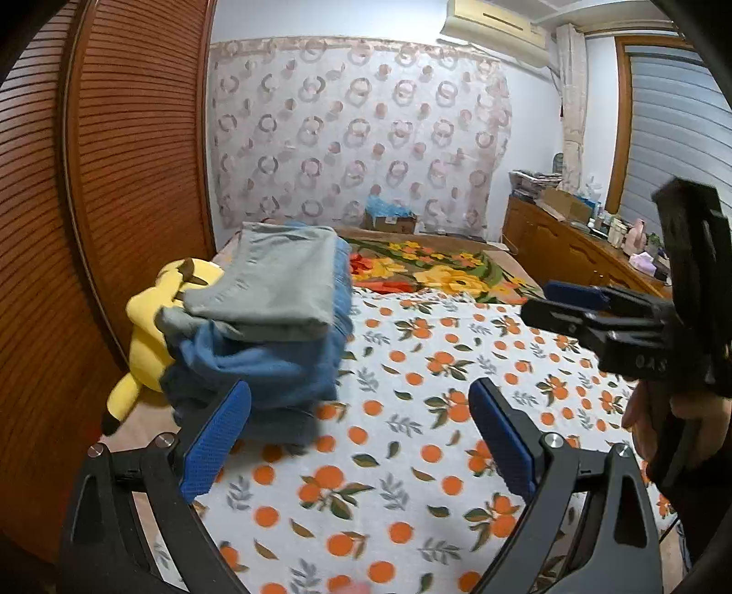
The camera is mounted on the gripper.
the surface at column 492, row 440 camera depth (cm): 8.5
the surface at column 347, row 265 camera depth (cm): 34.5
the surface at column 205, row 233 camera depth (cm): 111.0
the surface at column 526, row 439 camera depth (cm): 6.9
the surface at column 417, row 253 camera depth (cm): 129.1
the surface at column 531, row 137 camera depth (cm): 166.4
